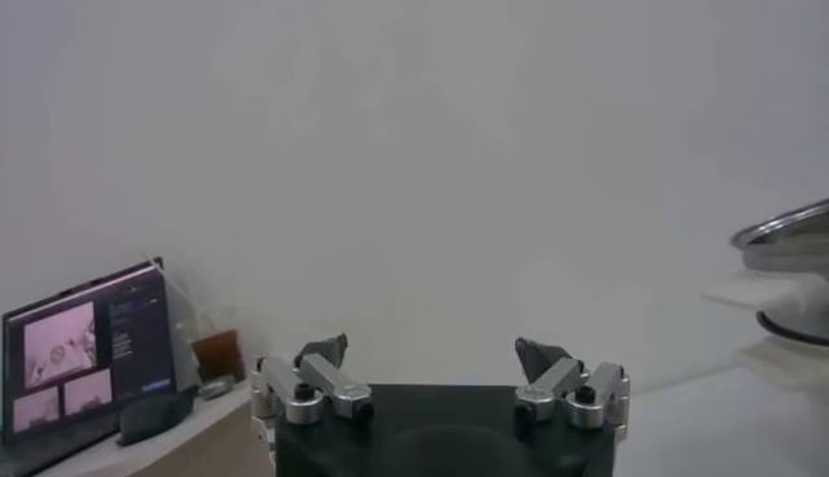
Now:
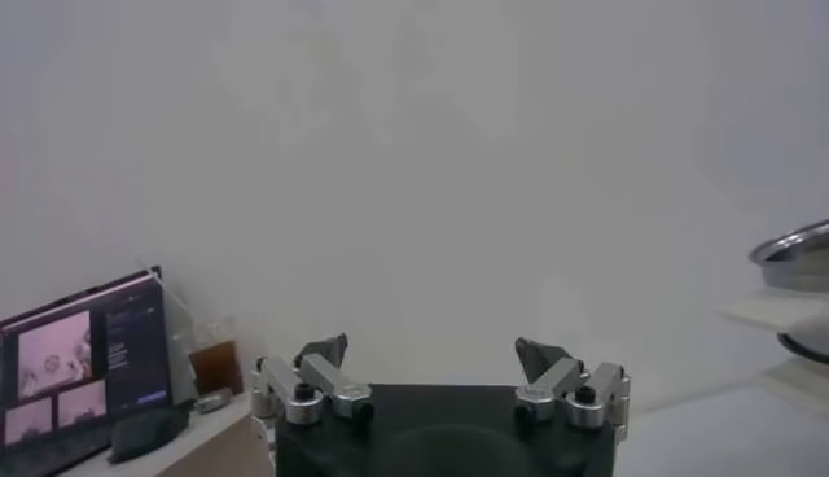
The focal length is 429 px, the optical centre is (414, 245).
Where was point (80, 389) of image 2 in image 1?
[86, 378]
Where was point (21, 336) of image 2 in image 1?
[26, 327]
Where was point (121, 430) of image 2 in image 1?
[127, 416]
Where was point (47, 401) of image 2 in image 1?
[53, 390]
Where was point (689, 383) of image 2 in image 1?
[679, 366]
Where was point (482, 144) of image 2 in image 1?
[477, 134]
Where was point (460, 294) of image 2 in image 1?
[456, 282]
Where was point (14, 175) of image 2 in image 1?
[15, 169]
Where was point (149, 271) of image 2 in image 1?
[152, 262]
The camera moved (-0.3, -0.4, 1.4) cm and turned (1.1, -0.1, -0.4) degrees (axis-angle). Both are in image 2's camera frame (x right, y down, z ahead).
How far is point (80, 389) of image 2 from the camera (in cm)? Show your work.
Same point in image 1: (86, 378)
Lens distortion: small
Without the rotation = (86, 378) rotated by (-1.1, 0.1, 0.4) degrees = (84, 385)
Parallax in x = 84 - 80 = 4 px, too small to triangulate
Depth ≈ 78.5 cm
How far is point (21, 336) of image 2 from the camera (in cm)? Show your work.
Same point in image 1: (26, 327)
Lens distortion: small
Without the rotation = (26, 327) rotated by (-1.1, 0.1, 0.4) degrees = (25, 333)
Parallax in x = 25 - 21 = 4 px, too small to triangulate
Depth ≈ 84.4 cm
